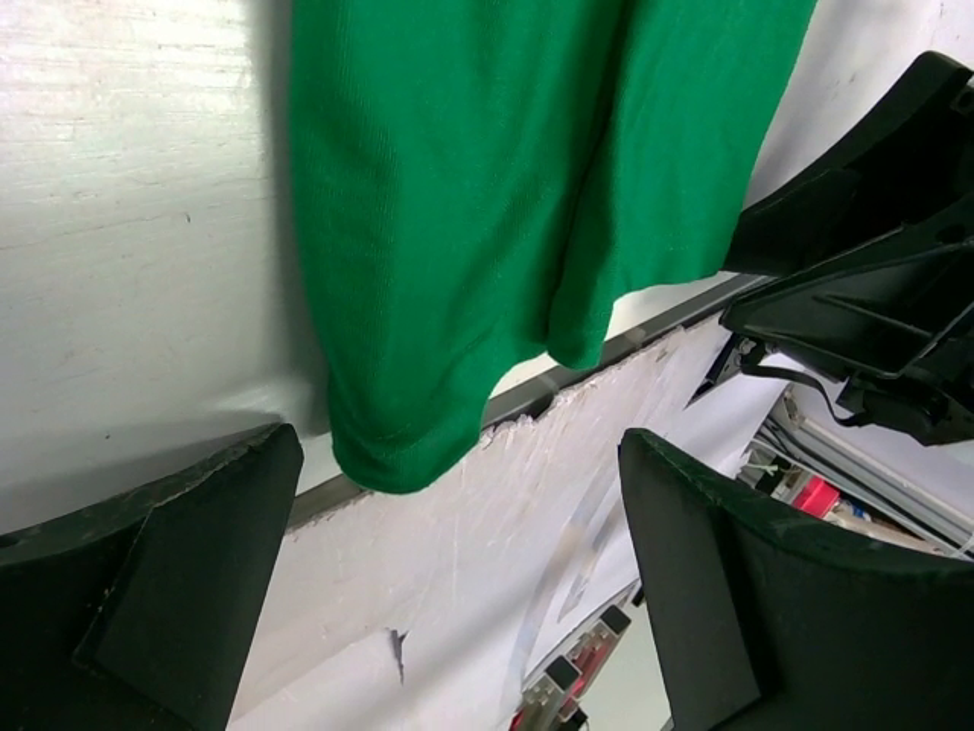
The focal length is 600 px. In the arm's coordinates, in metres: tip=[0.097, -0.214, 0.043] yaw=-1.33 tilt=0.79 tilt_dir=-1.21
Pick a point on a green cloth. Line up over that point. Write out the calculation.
Green cloth: at (512, 163)
Spot straight below the gripper: (446, 431)
Gap right in the picture ≈ 0.043 m
Gap up in the picture ≈ 0.049 m
Picture right, in the arm's axes = (cos(yaw), sin(yaw)) = (cos(-1.33), sin(-1.33)) = (0.238, -0.971)
Picture up, in the arm's axes = (-sin(yaw), cos(yaw)) = (0.971, 0.238)
Move = gap right × picture right + gap up × picture up = 0.043 × (0.238, -0.971) + 0.049 × (0.971, 0.238) = (0.058, -0.030) m
Target = tip + move = (0.097, -0.214) + (0.058, -0.030) = (0.155, -0.244) m
Distance to move = √(0.058² + (-0.030)²) = 0.065 m
Lined up before the move (within 0.02 m)? 0.065 ≥ 0.02, so no
